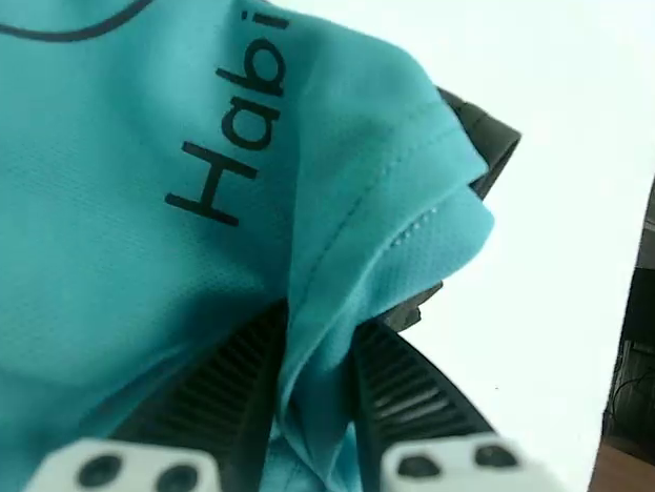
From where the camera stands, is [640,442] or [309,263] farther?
[640,442]

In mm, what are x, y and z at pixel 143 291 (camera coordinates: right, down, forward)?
(-48, 12, 127)

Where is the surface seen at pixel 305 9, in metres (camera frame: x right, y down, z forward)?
(-0.009, -0.096, 0.195)

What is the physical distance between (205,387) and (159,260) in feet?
0.147

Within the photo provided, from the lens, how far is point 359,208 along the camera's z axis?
0.112 m

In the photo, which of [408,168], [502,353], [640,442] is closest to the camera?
[408,168]

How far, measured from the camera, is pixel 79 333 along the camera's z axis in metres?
0.122

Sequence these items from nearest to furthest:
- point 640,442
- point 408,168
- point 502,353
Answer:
point 408,168
point 502,353
point 640,442

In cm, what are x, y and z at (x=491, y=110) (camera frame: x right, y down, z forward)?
(8.3, -6.8, 23.8)

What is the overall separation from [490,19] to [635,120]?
128 mm

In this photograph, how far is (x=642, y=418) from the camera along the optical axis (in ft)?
5.234

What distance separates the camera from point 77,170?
0.121 m

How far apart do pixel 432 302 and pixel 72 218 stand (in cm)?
16.2

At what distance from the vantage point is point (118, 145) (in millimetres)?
124

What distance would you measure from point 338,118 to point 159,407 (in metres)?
0.077

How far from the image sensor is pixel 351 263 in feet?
0.362

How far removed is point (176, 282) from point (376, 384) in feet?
0.206

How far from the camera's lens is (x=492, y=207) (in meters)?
0.243

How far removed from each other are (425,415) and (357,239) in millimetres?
42

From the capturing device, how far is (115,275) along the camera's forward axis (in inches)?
4.90

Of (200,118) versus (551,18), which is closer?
(200,118)

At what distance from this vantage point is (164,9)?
0.419 feet

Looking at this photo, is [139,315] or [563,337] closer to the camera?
[139,315]
